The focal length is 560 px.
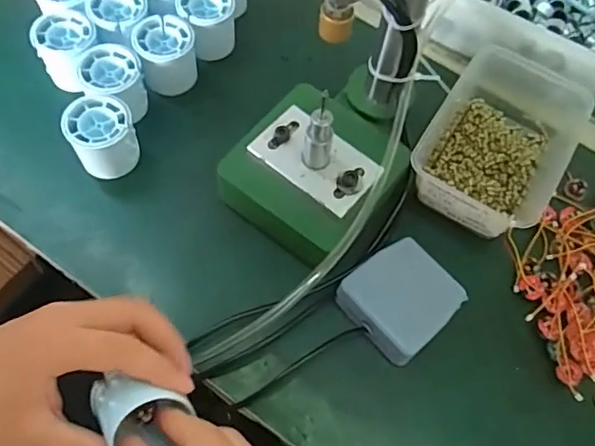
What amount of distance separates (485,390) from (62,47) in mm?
469

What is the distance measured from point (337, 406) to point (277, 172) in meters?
0.19

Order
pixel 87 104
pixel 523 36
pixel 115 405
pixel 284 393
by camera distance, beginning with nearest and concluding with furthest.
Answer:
pixel 115 405 → pixel 284 393 → pixel 87 104 → pixel 523 36

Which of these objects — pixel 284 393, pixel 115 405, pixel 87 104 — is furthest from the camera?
pixel 87 104

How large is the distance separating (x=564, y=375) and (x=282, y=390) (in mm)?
223

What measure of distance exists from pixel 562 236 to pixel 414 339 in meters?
0.18

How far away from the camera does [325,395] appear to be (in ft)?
1.42

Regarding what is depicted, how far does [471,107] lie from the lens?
0.55 m

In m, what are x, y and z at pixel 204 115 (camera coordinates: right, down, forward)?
(-0.090, -0.104, 0.546)

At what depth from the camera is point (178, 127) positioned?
0.54 m

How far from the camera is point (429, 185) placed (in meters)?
0.47

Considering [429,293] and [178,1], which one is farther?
[178,1]

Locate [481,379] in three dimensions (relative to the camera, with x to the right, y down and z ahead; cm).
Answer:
(14.9, 12.7, 44.6)

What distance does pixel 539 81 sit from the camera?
1.715ft

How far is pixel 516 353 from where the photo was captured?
453 millimetres

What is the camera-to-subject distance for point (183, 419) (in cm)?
32.4

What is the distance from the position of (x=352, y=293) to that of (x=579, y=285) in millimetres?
197

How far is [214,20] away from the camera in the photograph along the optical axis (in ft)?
1.74

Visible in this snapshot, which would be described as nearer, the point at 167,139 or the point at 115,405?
the point at 115,405

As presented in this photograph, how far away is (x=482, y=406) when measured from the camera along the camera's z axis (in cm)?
43.9

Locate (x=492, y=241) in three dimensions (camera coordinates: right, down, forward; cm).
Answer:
(17.4, 1.6, 49.3)

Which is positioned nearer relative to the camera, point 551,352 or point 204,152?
point 551,352

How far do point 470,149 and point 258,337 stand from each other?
269 millimetres
